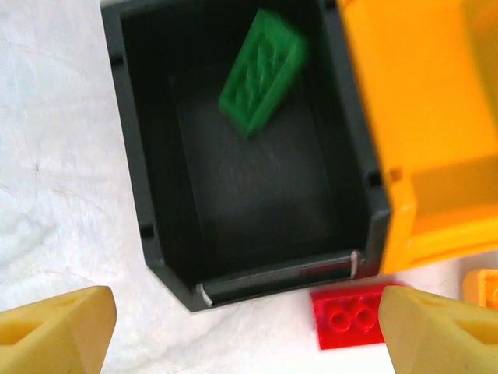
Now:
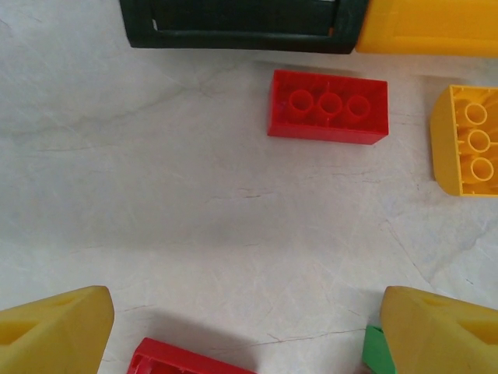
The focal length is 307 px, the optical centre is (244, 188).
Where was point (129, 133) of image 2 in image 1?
[206, 353]
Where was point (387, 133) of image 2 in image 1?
hidden
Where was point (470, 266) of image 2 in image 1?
out of view
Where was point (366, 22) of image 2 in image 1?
[385, 264]
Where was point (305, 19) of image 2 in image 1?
[331, 271]
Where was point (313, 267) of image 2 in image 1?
out of view
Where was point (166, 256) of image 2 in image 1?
out of view
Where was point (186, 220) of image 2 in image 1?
out of view
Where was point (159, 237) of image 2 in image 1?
out of view
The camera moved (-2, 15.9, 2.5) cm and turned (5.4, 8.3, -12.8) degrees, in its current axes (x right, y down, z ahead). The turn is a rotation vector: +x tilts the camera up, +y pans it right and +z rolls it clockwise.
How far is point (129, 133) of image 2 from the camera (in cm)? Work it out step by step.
Match in image 1: (206, 353)
Lens distortion: small
Without the rotation = (206, 353) rotated by (-5.4, -8.3, 12.8) degrees = (113, 380)
Parallax in y = 380 - 133 = 247 px
Pixels from centre = 380 - 188 = 192 px
Depth = (focal length * move down - pixels from centre * move ahead) / parallax = (307 * 15.9 - 192 * 2.5) / 247 = (4881.3 - 480) / 247 = 4401.3 / 247 = 17.8 cm
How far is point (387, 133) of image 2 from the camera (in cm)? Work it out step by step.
Match in image 1: hidden, so can't triangulate
Depth: about 16.4 cm
